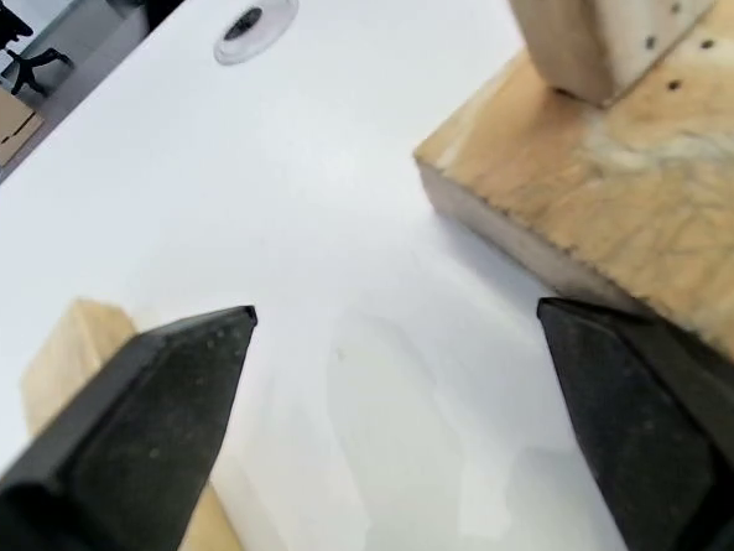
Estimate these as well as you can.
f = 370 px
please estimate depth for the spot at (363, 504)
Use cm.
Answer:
10.5 cm.
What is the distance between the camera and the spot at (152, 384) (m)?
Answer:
0.060 m.
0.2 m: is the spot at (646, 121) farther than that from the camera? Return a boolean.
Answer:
False
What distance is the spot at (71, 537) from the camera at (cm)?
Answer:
4.7 cm.
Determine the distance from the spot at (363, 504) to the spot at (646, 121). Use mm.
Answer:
123 mm.
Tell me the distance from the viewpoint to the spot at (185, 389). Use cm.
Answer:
6.8 cm.
